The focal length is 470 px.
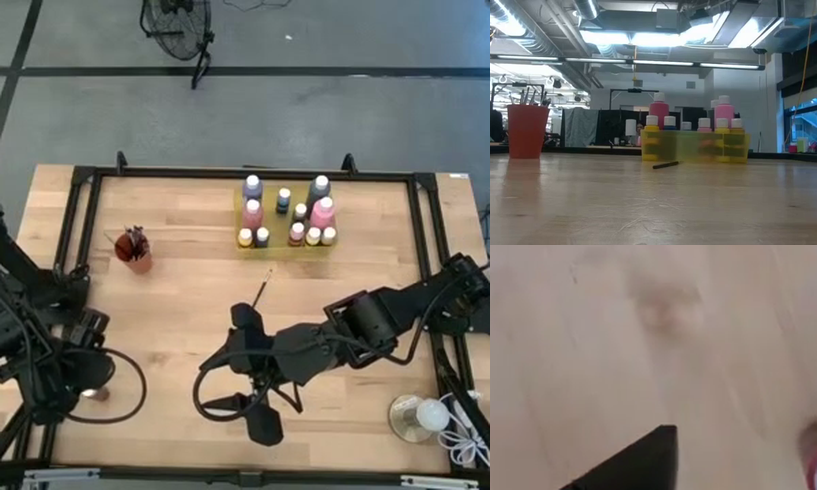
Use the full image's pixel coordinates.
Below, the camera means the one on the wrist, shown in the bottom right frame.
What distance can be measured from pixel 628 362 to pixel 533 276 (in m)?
0.091

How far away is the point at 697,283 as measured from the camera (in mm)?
324

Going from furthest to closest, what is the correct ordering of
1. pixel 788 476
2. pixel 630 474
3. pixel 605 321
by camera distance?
1. pixel 605 321
2. pixel 788 476
3. pixel 630 474

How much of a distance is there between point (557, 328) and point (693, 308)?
98mm

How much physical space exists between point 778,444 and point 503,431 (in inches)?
7.80

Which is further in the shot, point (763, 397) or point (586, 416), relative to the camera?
point (586, 416)

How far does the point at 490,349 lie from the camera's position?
362 mm

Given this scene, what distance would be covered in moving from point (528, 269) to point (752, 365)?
17.2 cm

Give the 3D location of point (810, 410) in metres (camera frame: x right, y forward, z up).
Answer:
(0.107, 0.311, -0.030)

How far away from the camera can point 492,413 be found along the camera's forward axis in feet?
1.198

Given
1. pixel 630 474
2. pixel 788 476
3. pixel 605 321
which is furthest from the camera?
pixel 605 321

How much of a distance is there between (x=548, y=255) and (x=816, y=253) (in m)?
0.186

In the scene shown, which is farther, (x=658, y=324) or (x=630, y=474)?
(x=658, y=324)

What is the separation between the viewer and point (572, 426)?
35.1 cm

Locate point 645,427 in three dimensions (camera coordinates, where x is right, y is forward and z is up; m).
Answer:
(-0.004, 0.339, -0.043)

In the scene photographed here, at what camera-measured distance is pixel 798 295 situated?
0.308 metres

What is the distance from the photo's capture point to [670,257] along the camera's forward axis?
32.7 cm

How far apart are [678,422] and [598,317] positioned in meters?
0.093

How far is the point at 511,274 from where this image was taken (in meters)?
0.355

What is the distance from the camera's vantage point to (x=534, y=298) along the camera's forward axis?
1.155 feet

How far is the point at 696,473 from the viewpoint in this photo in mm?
332

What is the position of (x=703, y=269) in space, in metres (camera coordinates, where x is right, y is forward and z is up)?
(0.035, 0.322, 0.068)
